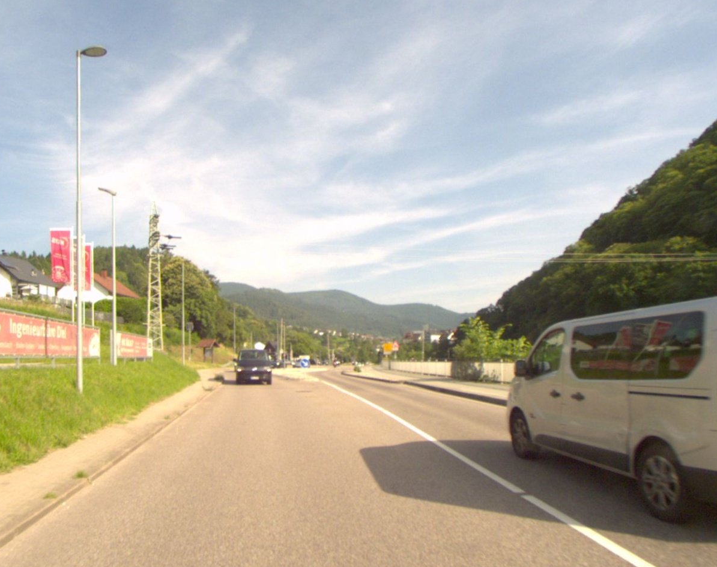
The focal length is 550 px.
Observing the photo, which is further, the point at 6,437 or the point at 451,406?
the point at 451,406

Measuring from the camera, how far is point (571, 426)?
21.6ft

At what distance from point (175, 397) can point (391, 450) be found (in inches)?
480

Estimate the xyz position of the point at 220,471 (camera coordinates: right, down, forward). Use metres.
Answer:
(-2.05, 2.73, 7.51)

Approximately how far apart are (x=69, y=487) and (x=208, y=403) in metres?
11.6

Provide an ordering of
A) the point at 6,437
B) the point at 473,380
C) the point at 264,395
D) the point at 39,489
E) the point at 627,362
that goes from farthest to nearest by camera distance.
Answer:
the point at 473,380 > the point at 264,395 > the point at 6,437 > the point at 39,489 > the point at 627,362

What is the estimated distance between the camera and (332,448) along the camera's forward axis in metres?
9.57

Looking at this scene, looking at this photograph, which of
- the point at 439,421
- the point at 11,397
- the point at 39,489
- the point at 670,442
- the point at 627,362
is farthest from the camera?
the point at 439,421

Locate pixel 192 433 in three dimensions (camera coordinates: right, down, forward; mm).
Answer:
(-3652, 3219, 11162)

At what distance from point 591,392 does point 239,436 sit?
23.0ft

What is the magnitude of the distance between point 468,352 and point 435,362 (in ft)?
25.3

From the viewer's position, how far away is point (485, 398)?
18.6 m

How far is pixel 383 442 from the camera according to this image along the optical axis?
1011cm

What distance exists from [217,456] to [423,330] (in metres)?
34.7

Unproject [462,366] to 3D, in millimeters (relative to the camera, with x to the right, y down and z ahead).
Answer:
(5619, 4805, 31883)

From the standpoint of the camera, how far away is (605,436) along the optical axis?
5.86 meters

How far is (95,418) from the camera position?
10.8m

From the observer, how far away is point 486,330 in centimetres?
2986

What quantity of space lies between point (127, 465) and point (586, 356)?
646 cm

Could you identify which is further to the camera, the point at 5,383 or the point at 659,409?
the point at 5,383

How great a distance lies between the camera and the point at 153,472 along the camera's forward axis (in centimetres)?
737

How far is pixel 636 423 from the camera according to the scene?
17.6 ft

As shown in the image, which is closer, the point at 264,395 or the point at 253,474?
the point at 253,474
